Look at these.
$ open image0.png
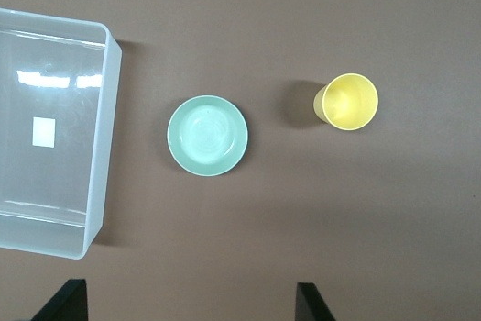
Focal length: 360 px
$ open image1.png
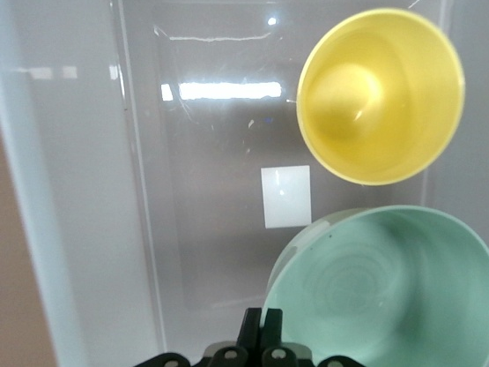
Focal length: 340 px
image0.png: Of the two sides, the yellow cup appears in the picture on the right.
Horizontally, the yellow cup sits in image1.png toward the right.
